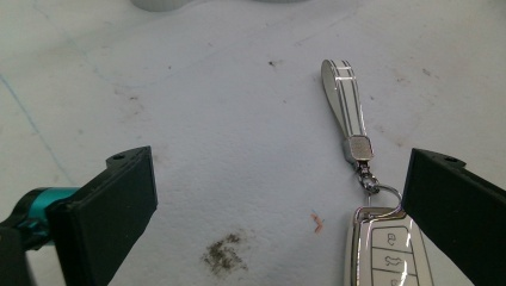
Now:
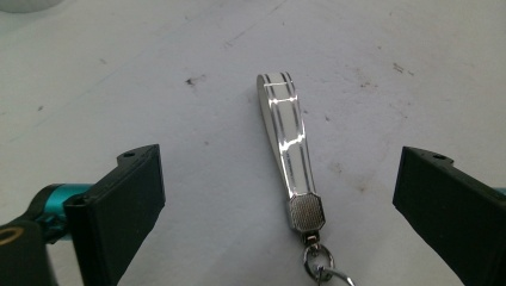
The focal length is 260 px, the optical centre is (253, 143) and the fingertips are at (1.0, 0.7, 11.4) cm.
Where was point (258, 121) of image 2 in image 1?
[321, 93]
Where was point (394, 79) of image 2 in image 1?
[423, 79]
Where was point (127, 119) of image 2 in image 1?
[227, 81]
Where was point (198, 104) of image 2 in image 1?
[277, 77]
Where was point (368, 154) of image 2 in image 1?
[403, 123]
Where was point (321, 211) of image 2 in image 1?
[370, 149]
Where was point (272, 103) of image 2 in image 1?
[337, 79]
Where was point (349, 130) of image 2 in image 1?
[388, 107]
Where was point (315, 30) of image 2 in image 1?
[362, 42]
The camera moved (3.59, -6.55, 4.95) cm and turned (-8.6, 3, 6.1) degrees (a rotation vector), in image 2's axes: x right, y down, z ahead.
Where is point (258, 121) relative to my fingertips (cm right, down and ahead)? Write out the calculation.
Same point in image 1: (321, 93)
Lens distortion: small
Without the rotation = (321, 93) rotated by (8.6, -3, -6.1) degrees = (301, 45)
Parallax in y = 45 - 121 = -76 px
Pixels from centre = 45 - 143 = -98 px
Depth = (focal length * move down - pixels from centre * move ahead) / parallax = (260 * (-6.55) - (-98) * 4.95) / (-76) = (-1703 - (-485.1)) / (-76) = -1217.9 / (-76) = 16.0 cm
Right of the camera = (x - centre x) * depth / focal length = (258 - 253) * 16.0 / 260 = 0.3 cm
Down from the camera = (y - centre y) * depth / focal length = (121 - 143) * 16.0 / 260 = -1.4 cm
From the fingertips = (right, down, depth) - fingertips = (0.3, -1.4, 16.0) - (1.0, 0.7, 11.4) = (-0.7, -2.1, 4.6) cm
Between the fingers? no
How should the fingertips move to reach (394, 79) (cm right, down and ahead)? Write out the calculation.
Same point in image 1: (423, 79)
Lens distortion: small
Without the rotation = (423, 79) rotated by (8.6, -3, -6.1) degrees = (403, 21)
Parallax in y = 21 - 79 = -58 px
Pixels from centre = 21 - 143 = -122 px
Depth = (focal length * move down - pixels from centre * move ahead) / parallax = (260 * (-6.55) - (-122) * 4.95) / (-58) = (-1703 - (-603.9)) / (-58) = -1099.1 / (-58) = 18.9 cm
Right of the camera = (x - centre x) * depth / focal length = (394 - 253) * 18.9 / 260 = 10.2 cm
Down from the camera = (y - centre y) * depth / focal length = (79 - 143) * 18.9 / 260 = -4.7 cm
From the fingertips = (right, down, depth) - fingertips = (10.2, -4.7, 18.9) - (1.0, 0.7, 11.4) = (9.2, -5.4, 7.5) cm
Between the fingers? no
